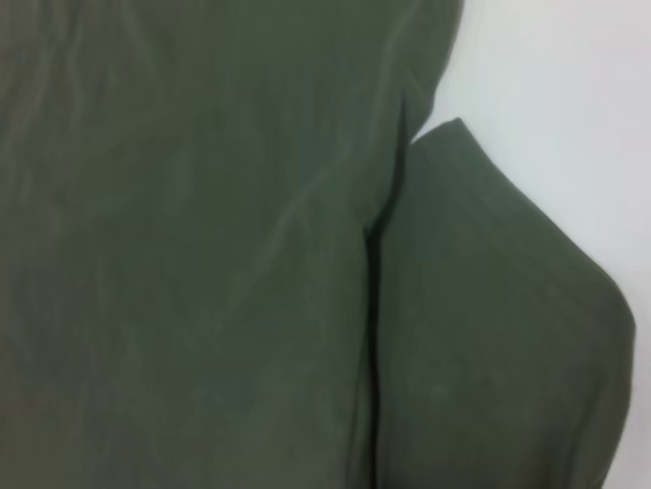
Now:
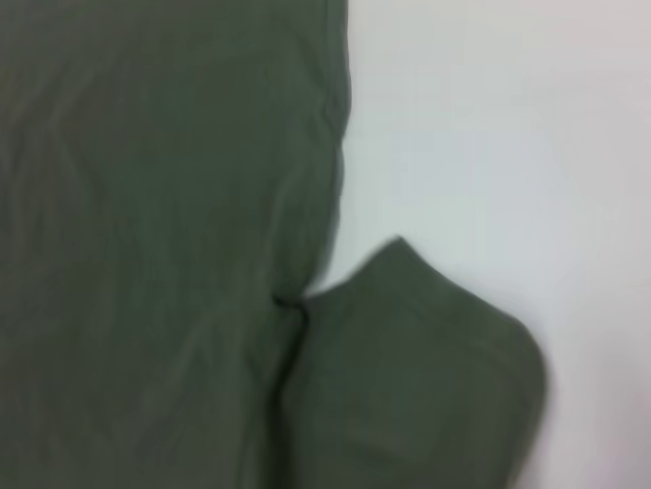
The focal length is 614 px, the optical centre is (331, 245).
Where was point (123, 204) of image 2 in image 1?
[197, 77]
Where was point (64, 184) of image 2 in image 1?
[128, 57]
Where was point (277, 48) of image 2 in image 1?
out of view
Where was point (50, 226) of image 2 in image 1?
[114, 104]
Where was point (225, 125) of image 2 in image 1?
out of view
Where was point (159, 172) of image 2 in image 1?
[238, 40]
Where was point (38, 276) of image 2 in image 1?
[103, 159]
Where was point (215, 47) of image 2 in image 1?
out of view
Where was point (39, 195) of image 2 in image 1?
[100, 69]
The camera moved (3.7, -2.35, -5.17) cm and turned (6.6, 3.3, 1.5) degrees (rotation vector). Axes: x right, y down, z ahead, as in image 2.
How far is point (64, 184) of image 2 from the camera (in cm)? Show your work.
In image 1: (128, 57)
Lens distortion: small
With the camera's turn undone = (128, 57) rotated by (-6.6, -3.3, -1.5) degrees = (90, 135)
Shift in y = 135 - 184 = -49 px
Pixels from centre = 135 - 245 = -110 px
Depth = (focal length * move down - pixels from centre * move ahead) / shift = (614 * (-2.35) - (-110) * (-5.17)) / (-49) = (-1442.9 - 568.7) / (-49) = -2011.6 / (-49) = 41.1 cm
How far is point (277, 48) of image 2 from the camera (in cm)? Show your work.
In image 1: out of view, so can't triangulate
Depth ≈ 41.8 cm
